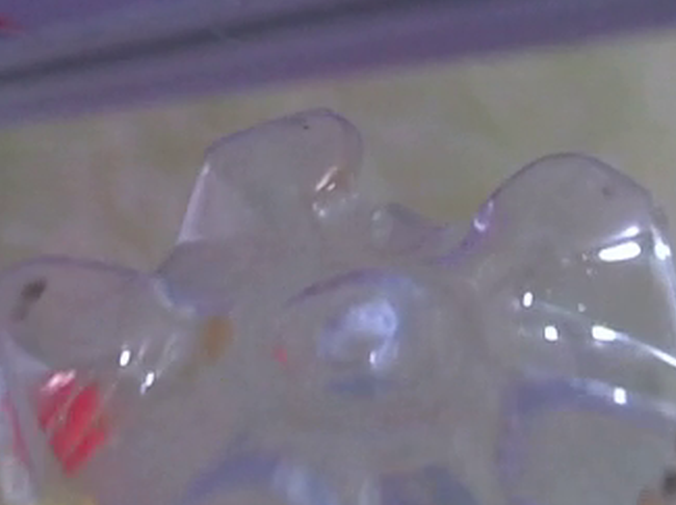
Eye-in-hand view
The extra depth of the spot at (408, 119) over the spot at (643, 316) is 4.1 centimeters.
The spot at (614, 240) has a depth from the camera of 17.9 centimeters.
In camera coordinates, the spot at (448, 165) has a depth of 21.2 centimeters.
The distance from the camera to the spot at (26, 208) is 32.4 centimeters.
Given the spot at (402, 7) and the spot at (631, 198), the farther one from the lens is the spot at (402, 7).
